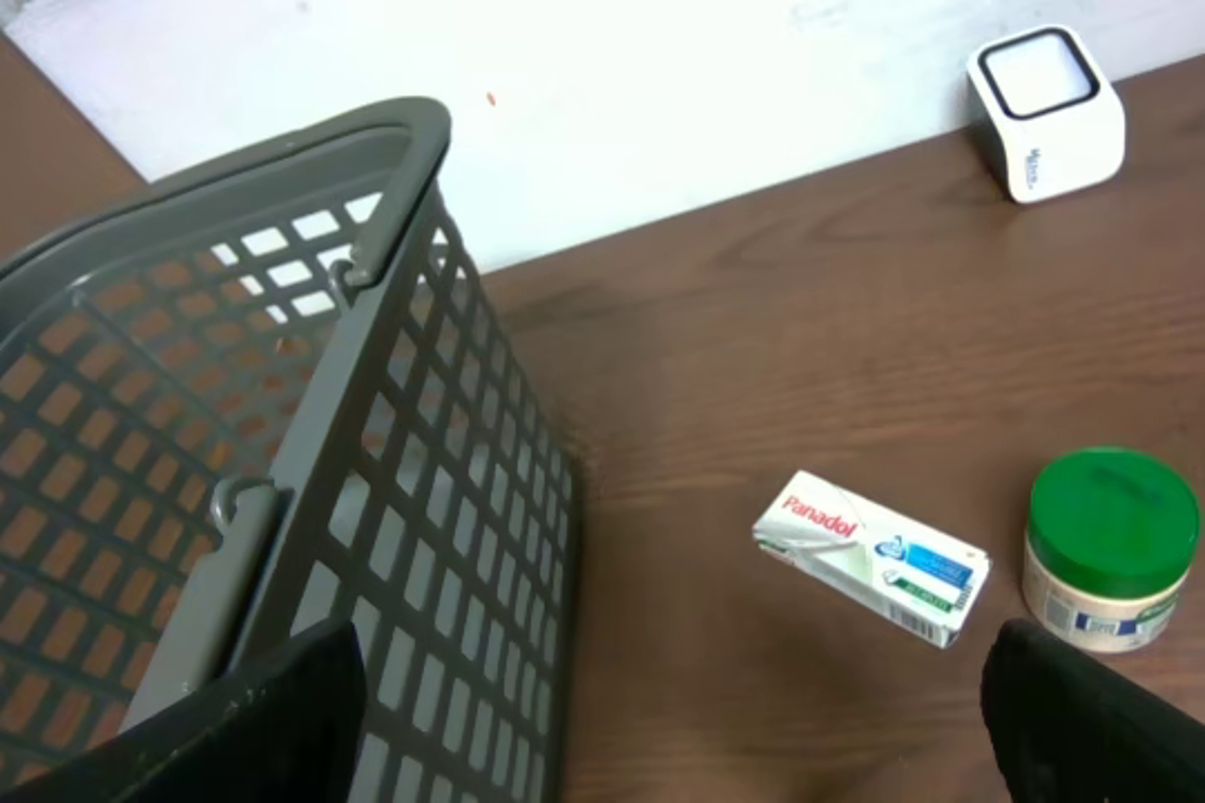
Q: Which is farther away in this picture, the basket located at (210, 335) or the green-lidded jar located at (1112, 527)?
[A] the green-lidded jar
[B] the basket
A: B
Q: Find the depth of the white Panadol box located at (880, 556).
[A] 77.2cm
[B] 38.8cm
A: B
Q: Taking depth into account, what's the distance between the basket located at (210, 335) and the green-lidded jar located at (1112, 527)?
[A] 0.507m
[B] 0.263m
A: A
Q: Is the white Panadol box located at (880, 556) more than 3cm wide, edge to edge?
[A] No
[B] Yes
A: B
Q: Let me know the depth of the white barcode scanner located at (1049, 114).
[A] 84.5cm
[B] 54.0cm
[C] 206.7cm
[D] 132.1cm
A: B
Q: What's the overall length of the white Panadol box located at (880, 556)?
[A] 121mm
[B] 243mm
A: A
